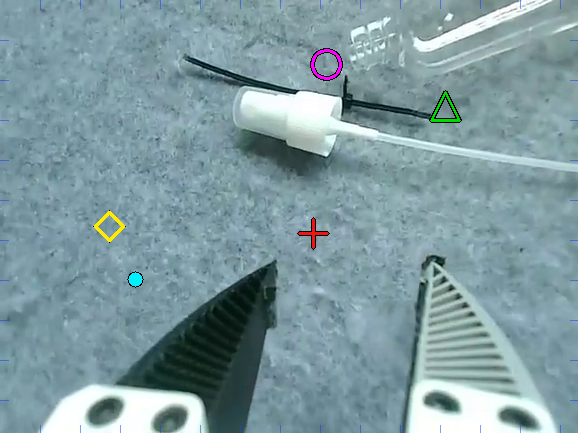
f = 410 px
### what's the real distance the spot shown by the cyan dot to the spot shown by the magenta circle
12.2 centimetres

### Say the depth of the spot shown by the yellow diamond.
17.5 centimetres

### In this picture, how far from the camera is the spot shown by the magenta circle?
17.6 centimetres

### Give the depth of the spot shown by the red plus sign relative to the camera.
16.3 centimetres

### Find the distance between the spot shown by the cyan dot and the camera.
16.9 centimetres

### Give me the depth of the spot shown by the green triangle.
16.5 centimetres

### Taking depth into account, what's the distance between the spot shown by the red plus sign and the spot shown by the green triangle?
7.4 centimetres

